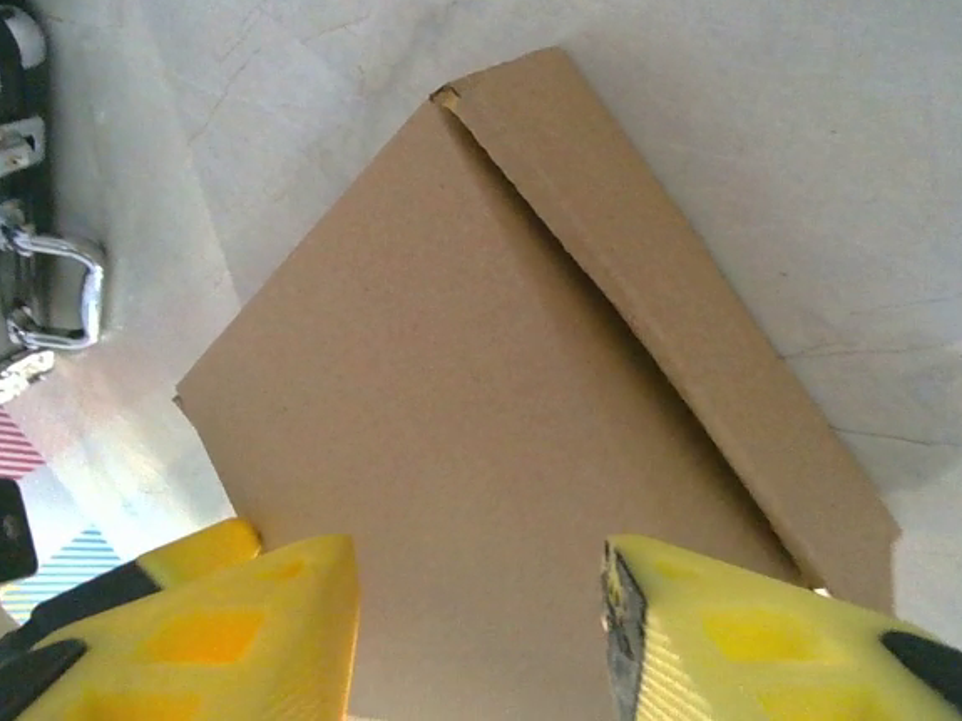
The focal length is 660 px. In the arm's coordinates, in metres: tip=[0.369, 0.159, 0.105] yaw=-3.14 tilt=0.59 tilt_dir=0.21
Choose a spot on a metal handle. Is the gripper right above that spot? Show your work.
Metal handle: at (57, 276)
Spot straight below the gripper: (599, 408)
Error right in the picture ≈ -0.347 m
Error up in the picture ≈ -0.096 m (as if seen from straight overhead; perspective puts the point's pixel above the landing spot)
Picture right, in the arm's axes = (cos(yaw), sin(yaw)) = (cos(-3.14), sin(-3.14)) = (-1.000, -0.002)
Picture up, in the arm's axes = (-sin(yaw), cos(yaw)) = (0.002, -1.000)
Move = error right × picture right + error up × picture up = -0.347 × (-1.000, -0.002) + (-0.096) × (0.002, -1.000) = (0.347, 0.097) m
Goal = tip + move = (0.369, 0.159) + (0.347, 0.097) = (0.716, 0.256) m
Length of the move = √(0.347² + 0.097²) = 0.360 m
Lined up (within 0.02 m)? 0.360 ≥ 0.02, so no
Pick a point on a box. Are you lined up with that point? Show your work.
Box: at (444, 353)
Spot straight below the gripper: (599, 408)
Error right in the picture ≈ -0.037 m
Error up in the picture ≈ -0.003 m
Picture right, in the arm's axes = (cos(yaw), sin(yaw)) = (cos(-3.14), sin(-3.14)) = (-1.000, -0.002)
Picture up, in the arm's axes = (-sin(yaw), cos(yaw)) = (0.002, -1.000)
Move = error right × picture right + error up × picture up = -0.037 × (-1.000, -0.002) + (-0.003) × (0.002, -1.000) = (0.037, 0.003) m
Goal = tip + move = (0.369, 0.159) + (0.037, 0.003) = (0.406, 0.162) m
Length of the move = √(0.037² + 0.003²) = 0.037 m
Lined up (within 0.02 m)? 0.037 ≥ 0.02, so no
